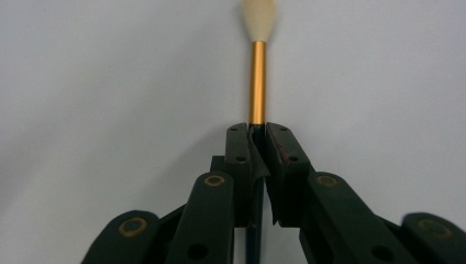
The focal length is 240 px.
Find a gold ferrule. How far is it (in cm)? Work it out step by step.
Pixel: (257, 63)
Opposite edges: (257, 42), (257, 123)
Apparent size = 123 - 42 = 81 px
Physical size ≈ 3.4 cm
Distance from the camera = focal length × physical size / apparent size = 240 × 3.4 / 81 = 10.1 cm
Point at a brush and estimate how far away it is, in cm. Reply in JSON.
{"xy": [263, 17], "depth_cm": 9.3}
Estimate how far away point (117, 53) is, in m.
0.107
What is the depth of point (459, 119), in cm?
10.5
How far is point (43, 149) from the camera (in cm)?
10.7
